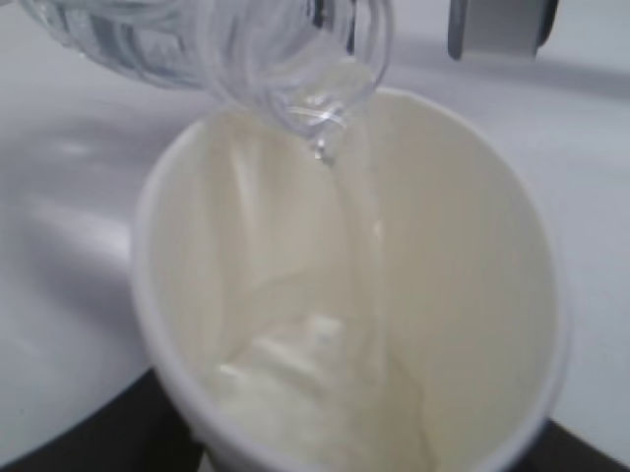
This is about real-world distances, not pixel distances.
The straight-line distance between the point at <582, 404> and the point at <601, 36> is 36.4 centimetres.
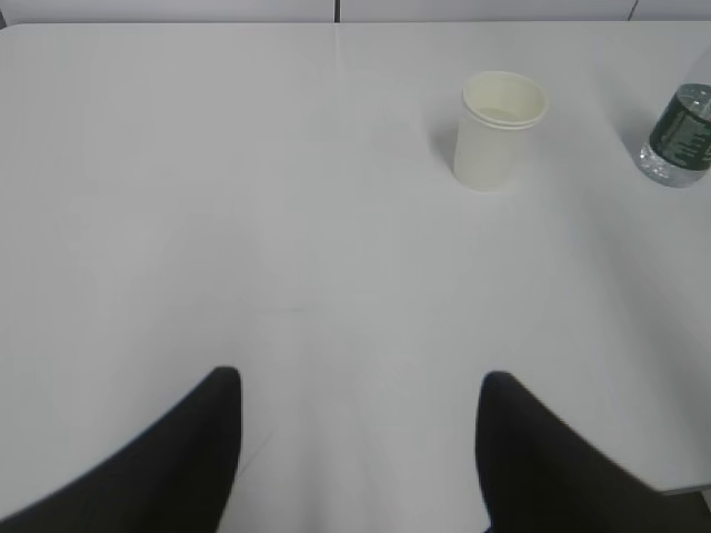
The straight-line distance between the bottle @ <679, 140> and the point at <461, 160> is 19.0 centimetres.
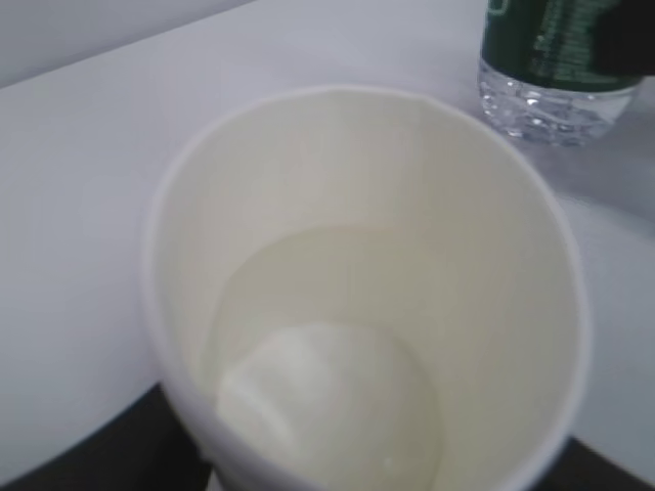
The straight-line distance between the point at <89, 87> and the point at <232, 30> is 11.9 centimetres.
